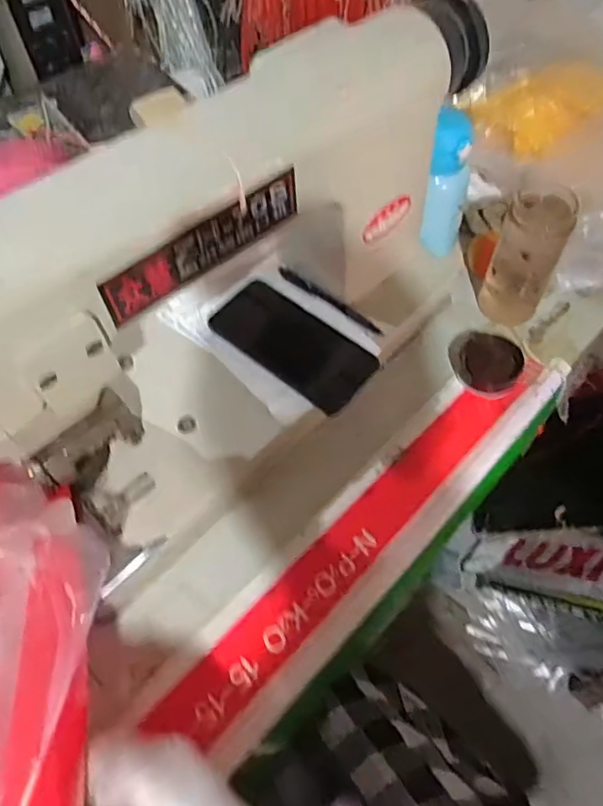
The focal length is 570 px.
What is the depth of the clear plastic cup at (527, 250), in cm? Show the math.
Endpoints: (554, 190), (494, 323)
Actual size ~ 15.5 cm
Apparent size = sqrt((554 - 494)**2 + (323 - 190)**2) = 146 px
Distance = focal length * actual size / apparent size = 570 * 15.5 / 146 = 60.5 cm
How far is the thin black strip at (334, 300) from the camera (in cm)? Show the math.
Endpoints: (279, 268), (382, 332)
Actual size ~ 12.5 cm
Apparent size = sqrt((382 - 279)**2 + (332 - 268)**2) = 121 px
Distance = focal length * actual size / apparent size = 570 * 12.5 / 121 = 58.9 cm
